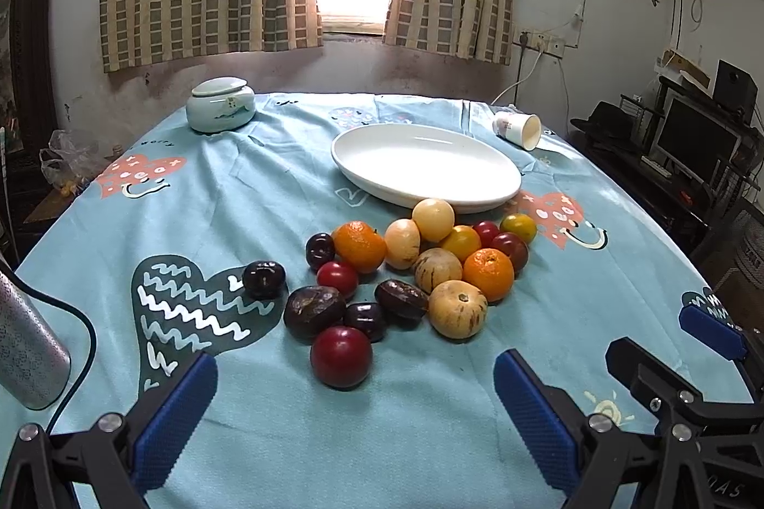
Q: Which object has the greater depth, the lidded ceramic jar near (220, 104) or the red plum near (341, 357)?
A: the lidded ceramic jar
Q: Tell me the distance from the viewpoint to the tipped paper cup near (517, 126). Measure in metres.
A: 0.549 metres
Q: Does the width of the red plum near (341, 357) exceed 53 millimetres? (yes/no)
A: no
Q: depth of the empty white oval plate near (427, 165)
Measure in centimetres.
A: 46.8 centimetres
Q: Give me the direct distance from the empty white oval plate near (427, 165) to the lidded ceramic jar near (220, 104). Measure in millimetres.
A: 374 millimetres
